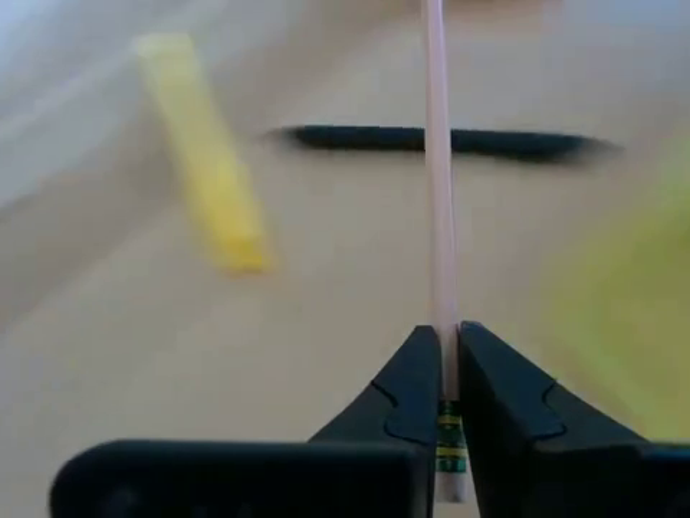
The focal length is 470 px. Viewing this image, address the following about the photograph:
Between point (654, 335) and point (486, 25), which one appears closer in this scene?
point (654, 335)

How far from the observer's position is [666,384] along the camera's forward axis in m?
0.161

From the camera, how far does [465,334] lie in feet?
0.309

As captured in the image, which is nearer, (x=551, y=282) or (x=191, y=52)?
(x=551, y=282)

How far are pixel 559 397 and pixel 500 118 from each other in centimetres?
17.4

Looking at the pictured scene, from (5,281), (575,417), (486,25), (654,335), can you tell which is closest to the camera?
(575,417)

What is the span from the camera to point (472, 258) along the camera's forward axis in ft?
0.610

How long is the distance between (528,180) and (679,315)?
0.081m

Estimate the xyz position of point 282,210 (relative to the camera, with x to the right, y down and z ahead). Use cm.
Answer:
(-2.6, -2.0, 19.9)

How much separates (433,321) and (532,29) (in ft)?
0.545

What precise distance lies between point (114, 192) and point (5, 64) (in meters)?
0.098

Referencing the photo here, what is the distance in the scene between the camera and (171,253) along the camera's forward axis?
19.4cm

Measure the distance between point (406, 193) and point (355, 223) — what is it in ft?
0.085

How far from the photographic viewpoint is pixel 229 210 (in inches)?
7.89

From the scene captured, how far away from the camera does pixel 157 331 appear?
182 mm

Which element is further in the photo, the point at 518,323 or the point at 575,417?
the point at 518,323

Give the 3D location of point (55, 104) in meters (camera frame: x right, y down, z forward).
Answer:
(-0.134, -0.072, 0.228)

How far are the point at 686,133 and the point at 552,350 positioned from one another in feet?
0.422

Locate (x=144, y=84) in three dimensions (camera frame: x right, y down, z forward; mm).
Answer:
(-95, -83, 230)

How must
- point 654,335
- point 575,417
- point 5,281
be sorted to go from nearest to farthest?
point 575,417, point 654,335, point 5,281

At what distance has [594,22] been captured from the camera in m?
0.233

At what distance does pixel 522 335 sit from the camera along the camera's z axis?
17.2 centimetres

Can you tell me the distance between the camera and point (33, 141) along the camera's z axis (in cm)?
22.0
